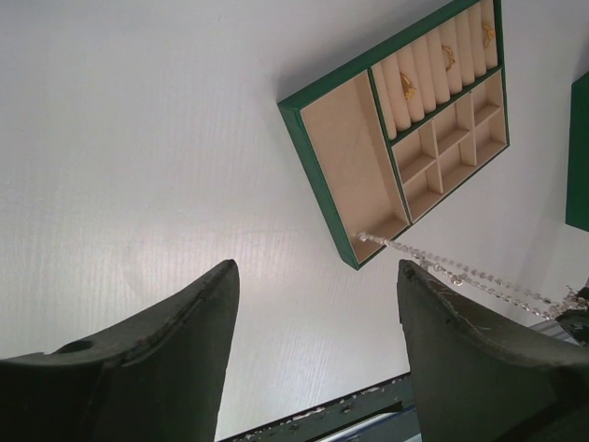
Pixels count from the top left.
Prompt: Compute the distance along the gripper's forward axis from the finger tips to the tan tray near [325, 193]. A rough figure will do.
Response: 13cm

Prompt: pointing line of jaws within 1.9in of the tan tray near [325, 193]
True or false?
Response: false

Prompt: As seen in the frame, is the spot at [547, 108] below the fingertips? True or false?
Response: false

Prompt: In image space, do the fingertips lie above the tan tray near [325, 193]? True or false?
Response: false

